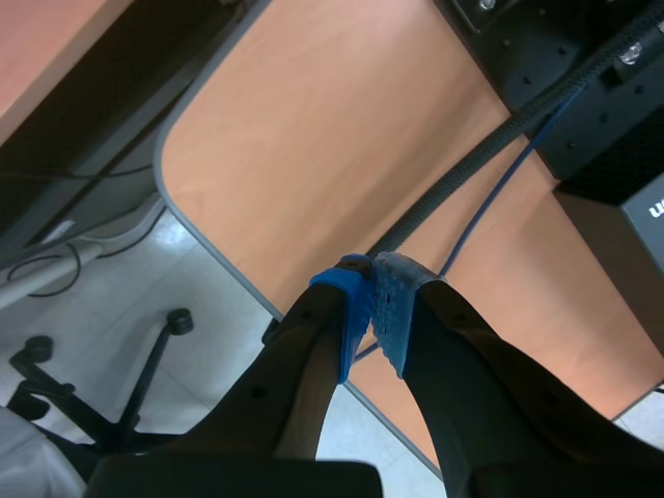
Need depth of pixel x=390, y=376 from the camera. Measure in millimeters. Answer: about 349 mm
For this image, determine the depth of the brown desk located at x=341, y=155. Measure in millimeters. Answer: about 299 mm
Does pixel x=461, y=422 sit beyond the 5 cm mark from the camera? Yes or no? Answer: yes
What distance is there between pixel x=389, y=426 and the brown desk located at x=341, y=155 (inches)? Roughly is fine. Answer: about 9 in
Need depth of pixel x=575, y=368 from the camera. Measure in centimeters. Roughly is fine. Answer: about 36 cm
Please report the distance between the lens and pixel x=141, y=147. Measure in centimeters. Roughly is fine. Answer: about 54 cm
